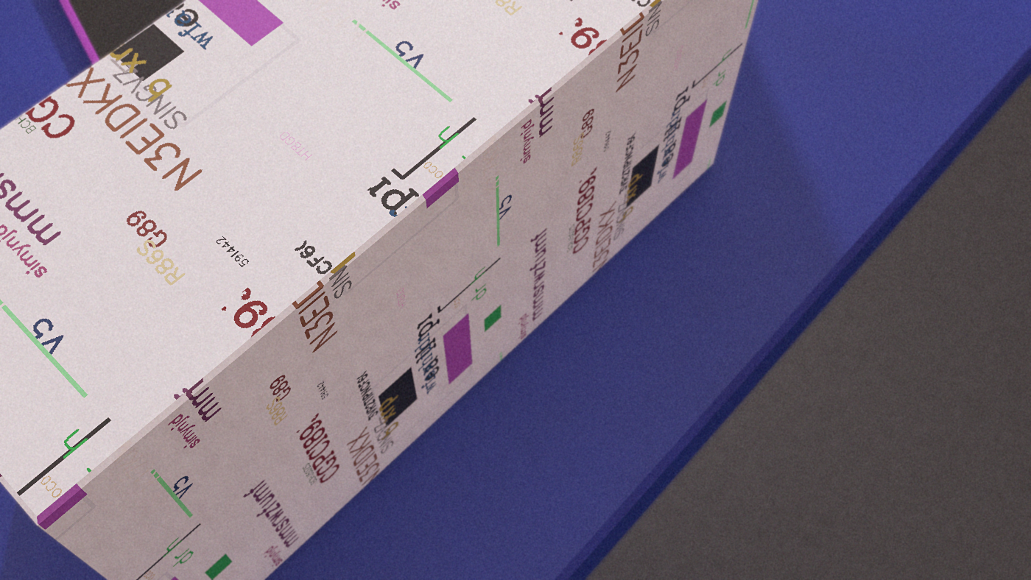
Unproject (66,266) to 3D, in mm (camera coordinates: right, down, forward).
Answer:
(-72, -4, 189)

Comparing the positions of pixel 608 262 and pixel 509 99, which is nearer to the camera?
pixel 509 99

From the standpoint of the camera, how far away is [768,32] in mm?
331

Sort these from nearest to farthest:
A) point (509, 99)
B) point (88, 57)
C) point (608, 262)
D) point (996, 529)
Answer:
point (509, 99) < point (608, 262) < point (88, 57) < point (996, 529)

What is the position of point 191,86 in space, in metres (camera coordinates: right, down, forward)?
(-0.057, -0.036, 0.205)

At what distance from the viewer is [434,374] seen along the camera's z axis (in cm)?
25.5

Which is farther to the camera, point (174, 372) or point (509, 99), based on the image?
point (509, 99)

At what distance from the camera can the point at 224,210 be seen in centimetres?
19.3

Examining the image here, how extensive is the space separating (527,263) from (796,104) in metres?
0.109

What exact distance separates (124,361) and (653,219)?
15.8cm

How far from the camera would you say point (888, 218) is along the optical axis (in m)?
0.306

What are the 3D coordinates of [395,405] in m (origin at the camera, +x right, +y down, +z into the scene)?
(-0.026, 0.025, 0.250)

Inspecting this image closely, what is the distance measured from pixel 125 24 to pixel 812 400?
799 mm

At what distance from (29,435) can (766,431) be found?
87.8cm

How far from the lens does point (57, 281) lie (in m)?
0.187

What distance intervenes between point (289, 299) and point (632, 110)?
0.089 metres

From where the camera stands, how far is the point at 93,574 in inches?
10.26

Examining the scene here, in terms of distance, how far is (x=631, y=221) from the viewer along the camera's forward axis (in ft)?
0.949

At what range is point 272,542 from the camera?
24.8 centimetres

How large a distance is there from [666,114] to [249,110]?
3.80 inches

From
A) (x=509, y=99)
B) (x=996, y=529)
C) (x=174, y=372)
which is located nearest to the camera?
(x=174, y=372)

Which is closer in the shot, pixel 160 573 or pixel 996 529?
pixel 160 573

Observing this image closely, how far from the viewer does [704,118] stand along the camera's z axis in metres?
0.279
